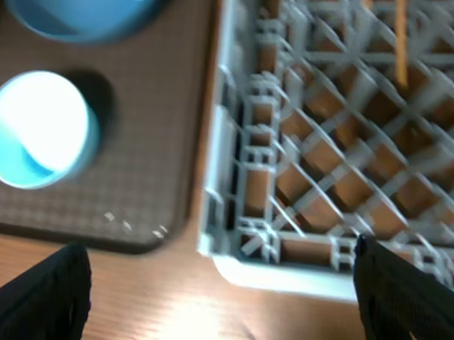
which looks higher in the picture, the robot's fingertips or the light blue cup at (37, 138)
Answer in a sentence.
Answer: The light blue cup at (37, 138) is higher in the picture.
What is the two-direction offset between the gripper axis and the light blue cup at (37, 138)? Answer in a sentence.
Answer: It's 8.0 inches to the left and 3.9 inches down.
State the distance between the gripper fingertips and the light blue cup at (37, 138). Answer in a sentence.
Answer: I estimate 14.7 inches.
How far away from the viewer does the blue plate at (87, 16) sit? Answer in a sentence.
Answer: Its depth is about 17.0 inches.
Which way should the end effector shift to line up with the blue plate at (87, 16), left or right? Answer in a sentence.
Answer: I'm going with left.
